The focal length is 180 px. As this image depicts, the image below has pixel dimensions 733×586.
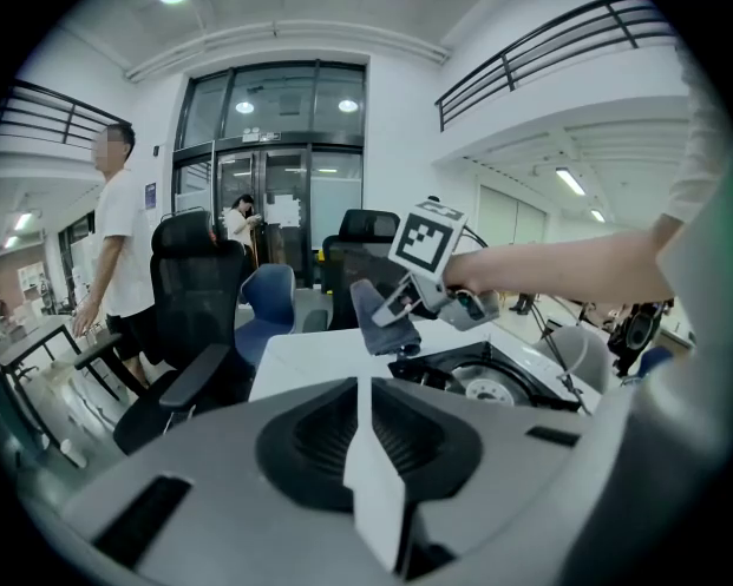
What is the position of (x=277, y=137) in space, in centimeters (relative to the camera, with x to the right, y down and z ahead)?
(-144.3, -255.8, 216.8)

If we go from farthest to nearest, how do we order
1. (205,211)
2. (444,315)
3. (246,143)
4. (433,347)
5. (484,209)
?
1. (484,209)
2. (246,143)
3. (205,211)
4. (433,347)
5. (444,315)

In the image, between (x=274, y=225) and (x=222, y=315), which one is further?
(x=274, y=225)

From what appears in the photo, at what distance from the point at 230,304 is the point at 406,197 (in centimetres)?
309.1

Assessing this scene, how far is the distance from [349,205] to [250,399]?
10.583ft

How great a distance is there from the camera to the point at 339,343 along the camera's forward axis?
437 mm

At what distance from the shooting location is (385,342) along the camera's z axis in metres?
0.29

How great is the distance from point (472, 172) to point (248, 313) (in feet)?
15.73

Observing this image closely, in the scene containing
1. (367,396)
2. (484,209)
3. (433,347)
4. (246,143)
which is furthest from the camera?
(484,209)

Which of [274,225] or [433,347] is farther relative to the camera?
[274,225]

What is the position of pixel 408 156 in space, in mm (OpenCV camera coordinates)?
(744, -2386, 2606)

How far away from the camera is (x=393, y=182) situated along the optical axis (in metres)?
2.71

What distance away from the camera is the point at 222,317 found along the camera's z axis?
1.863ft

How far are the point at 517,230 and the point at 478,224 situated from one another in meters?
1.55

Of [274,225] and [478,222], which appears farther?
[478,222]

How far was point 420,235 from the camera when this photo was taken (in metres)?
0.18

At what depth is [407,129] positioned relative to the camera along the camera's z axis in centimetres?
242.6

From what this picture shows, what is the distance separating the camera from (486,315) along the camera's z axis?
19.6cm

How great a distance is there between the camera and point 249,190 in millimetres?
2397

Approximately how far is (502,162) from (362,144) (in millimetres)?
2673

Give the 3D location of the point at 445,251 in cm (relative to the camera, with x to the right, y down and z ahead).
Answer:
(8.2, -4.3, 17.3)

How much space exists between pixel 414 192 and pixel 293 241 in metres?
2.30

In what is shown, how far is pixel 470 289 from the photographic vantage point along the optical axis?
204mm
